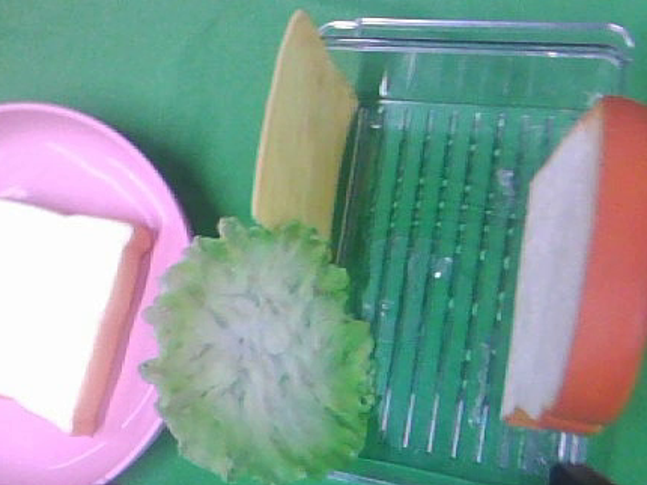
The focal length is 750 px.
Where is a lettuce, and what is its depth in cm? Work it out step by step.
Location: (259, 371)
Endpoints: (252, 477), (265, 229)
Span in the image = sqrt((265 - 252)**2 + (477 - 229)**2) = 248 px
Real span ~ 10.0 cm
Distance = focal length * real span / span in the image = 750 * 10.0 / 248 = 30.2 cm
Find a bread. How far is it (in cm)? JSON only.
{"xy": [12, 292], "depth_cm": 38.2}
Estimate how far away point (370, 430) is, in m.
0.350
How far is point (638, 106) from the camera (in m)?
0.228
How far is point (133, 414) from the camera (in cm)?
37.7
